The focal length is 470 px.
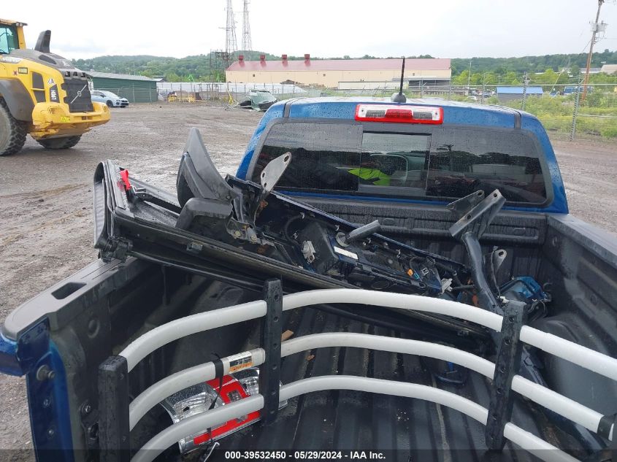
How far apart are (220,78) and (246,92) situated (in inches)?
1217

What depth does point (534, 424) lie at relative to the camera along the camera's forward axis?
7.07 feet

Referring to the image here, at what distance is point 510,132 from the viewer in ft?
9.78

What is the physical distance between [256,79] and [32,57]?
191 feet

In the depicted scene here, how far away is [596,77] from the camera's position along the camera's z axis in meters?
32.8

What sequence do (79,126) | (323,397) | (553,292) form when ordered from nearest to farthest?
1. (323,397)
2. (553,292)
3. (79,126)

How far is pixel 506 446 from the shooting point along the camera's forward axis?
80.0 inches

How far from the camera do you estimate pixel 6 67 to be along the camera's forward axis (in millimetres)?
12250

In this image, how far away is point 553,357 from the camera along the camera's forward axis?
7.85ft

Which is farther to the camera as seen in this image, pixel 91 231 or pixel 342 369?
pixel 91 231

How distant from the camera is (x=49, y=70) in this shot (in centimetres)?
1210

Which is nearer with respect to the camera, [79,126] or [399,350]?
[399,350]

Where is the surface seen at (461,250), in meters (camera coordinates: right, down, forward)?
(1.04, 0.13, 3.21)

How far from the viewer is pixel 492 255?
9.59ft

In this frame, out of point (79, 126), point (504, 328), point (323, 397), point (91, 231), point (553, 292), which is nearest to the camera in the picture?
point (504, 328)

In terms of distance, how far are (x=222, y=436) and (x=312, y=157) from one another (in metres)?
1.87

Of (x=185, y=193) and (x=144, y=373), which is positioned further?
(x=185, y=193)

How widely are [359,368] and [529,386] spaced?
98 centimetres

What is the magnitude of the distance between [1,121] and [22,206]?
526 cm

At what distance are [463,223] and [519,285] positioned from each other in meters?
0.52

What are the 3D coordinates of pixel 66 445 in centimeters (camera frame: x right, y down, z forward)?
(-76, 67, 149)

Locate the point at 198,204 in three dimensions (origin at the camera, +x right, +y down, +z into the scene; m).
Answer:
(-0.47, -0.11, 2.03)

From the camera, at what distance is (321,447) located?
1977 mm
